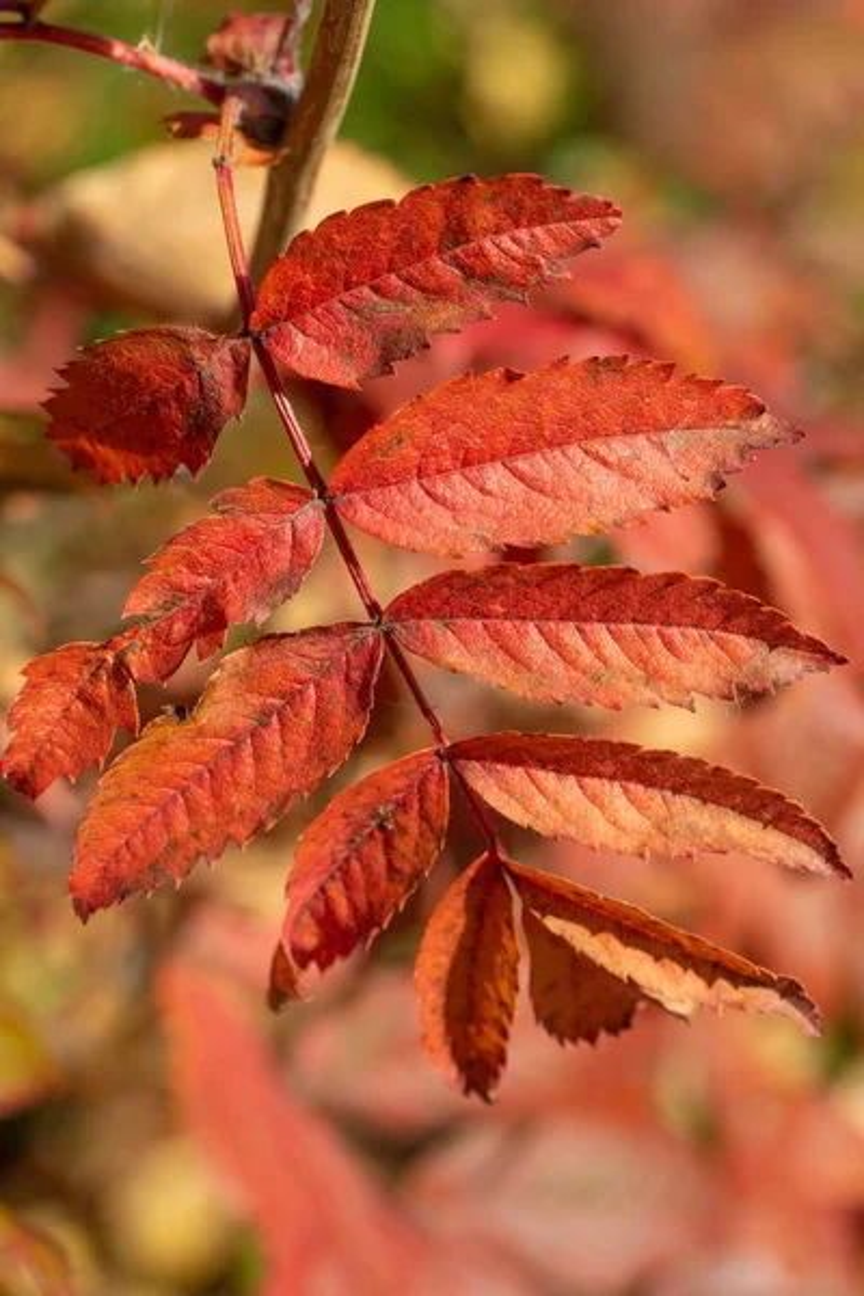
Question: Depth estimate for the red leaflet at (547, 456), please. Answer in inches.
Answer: About 8.0 inches.

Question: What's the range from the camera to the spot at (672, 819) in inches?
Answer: About 7.9 inches.

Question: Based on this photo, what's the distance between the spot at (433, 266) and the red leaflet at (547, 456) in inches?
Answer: About 0.9 inches.

